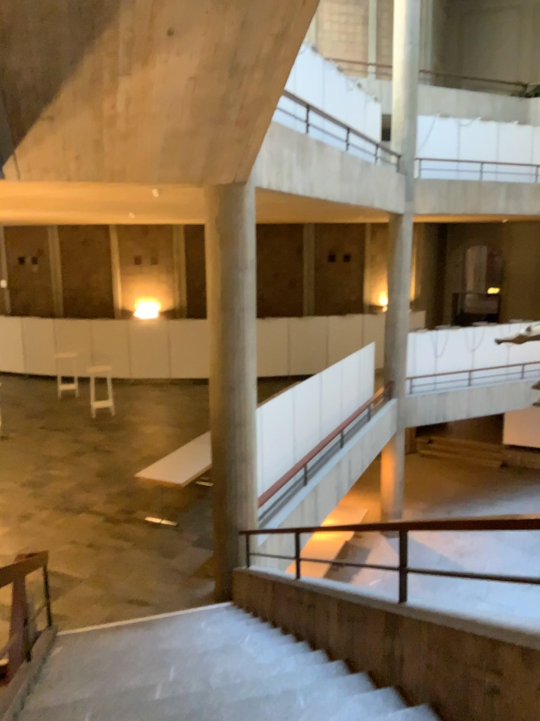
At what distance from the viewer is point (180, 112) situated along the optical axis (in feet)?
15.8

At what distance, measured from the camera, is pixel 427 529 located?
2.57 meters

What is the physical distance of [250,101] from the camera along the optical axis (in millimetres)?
4797

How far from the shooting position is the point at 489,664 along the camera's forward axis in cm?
226

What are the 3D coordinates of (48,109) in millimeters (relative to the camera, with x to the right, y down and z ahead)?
(-1735, -1902, 4727)

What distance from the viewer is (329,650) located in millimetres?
3777

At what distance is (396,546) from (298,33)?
3.69 metres

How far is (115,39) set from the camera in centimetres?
420

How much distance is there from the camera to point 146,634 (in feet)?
15.7

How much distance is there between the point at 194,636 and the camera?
4.53 m

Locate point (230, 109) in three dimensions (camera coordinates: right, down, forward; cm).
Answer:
(-31, -194, 482)

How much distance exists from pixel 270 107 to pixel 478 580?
3.84 metres

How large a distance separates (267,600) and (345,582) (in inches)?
46.4

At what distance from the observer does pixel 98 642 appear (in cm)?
467

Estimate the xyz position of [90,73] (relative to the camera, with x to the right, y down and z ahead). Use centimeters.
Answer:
(-132, -206, 446)

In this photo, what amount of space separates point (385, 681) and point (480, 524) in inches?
53.5
